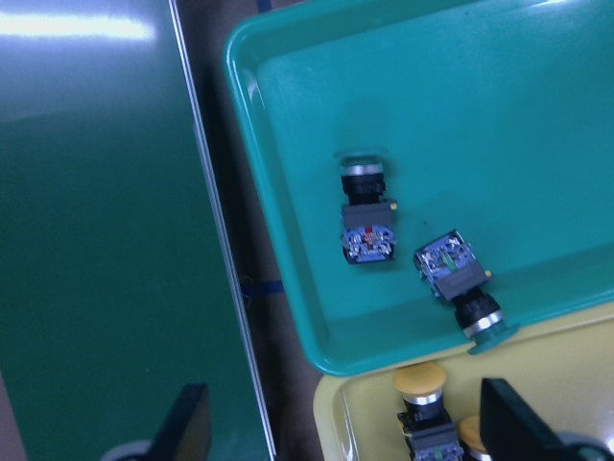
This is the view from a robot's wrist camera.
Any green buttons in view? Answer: Yes.
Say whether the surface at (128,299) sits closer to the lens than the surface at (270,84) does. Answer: Yes.
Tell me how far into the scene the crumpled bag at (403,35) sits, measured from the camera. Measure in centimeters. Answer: This photo doesn't show any crumpled bag.
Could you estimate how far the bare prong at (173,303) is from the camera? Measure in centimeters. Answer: I can't answer that: there isn't a bare prong in the photo.
